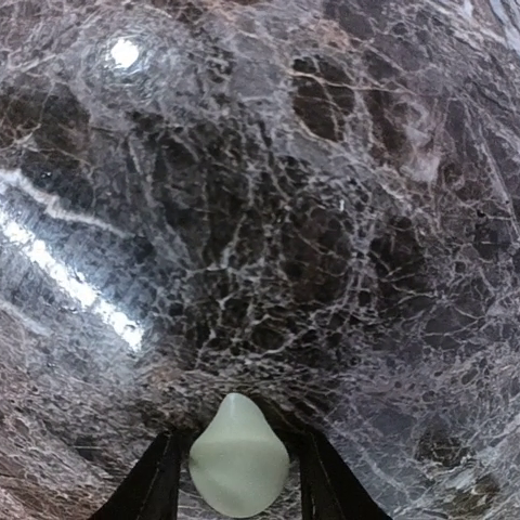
The depth of the pale cap located at (237, 471) is 81 millimeters.
The sideways correction needed to align the end effector with the pale cap located at (237, 471) is 1 millimeter left.
